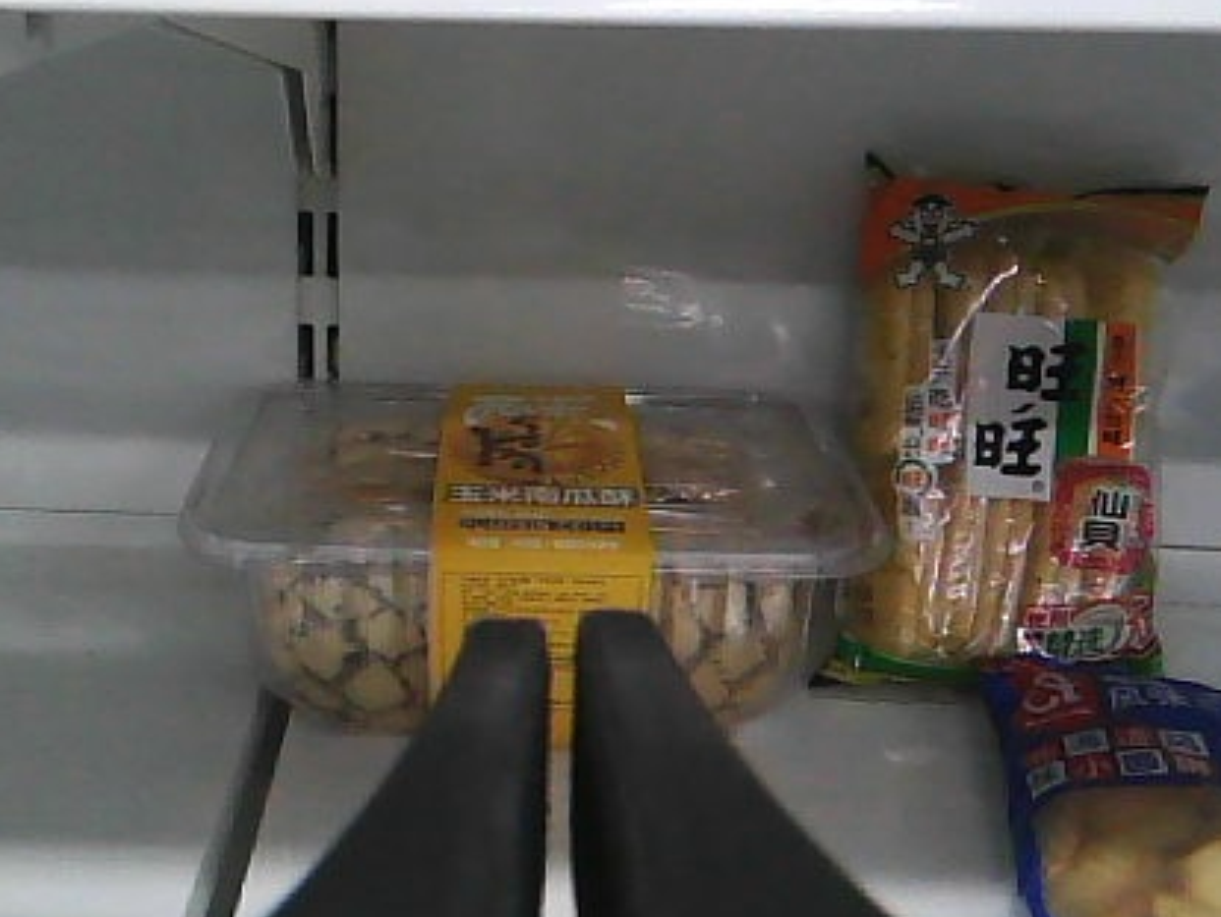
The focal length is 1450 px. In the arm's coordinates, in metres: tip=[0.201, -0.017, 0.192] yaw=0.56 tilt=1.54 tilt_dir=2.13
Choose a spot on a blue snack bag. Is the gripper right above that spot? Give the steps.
Blue snack bag: pixel (1207, 883)
Going straight down, the gripper lands: below the image
Offset right in the image ~ 0.192 m
Offset up in the image ~ 0.222 m
Image right, in the arm's axes = (cos(yaw), sin(yaw)) = (cos(0.56), sin(0.56)) = (0.847, 0.531)
Image up, in the arm's axes = (-sin(yaw), cos(yaw)) = (-0.531, 0.847)
Move = offset right * image right + offset up * image up = 0.192 * (0.847, 0.531) + 0.222 * (-0.531, 0.847) = (0.045, 0.290) m
Goal = tip + move = (0.201, -0.017) + (0.045, 0.290) = (0.246, 0.273) m
Length of the move = sqrt(0.045**2 + 0.290**2) = 0.293 m
Lined up (within 0.02 m)? 0.293 >= 0.02, so no
